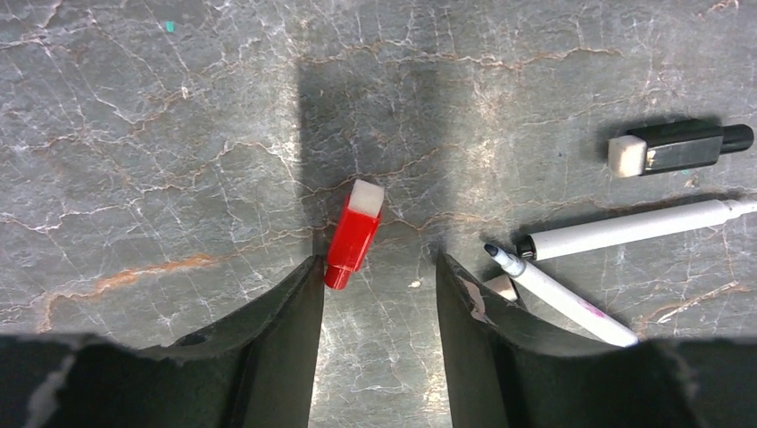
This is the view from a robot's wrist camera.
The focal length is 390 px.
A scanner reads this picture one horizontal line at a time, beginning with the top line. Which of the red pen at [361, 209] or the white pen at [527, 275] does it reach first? the red pen
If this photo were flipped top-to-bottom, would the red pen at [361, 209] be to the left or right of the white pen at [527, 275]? left
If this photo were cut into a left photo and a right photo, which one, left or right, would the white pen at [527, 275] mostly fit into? right
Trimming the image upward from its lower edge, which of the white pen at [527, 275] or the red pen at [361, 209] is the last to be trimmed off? the red pen
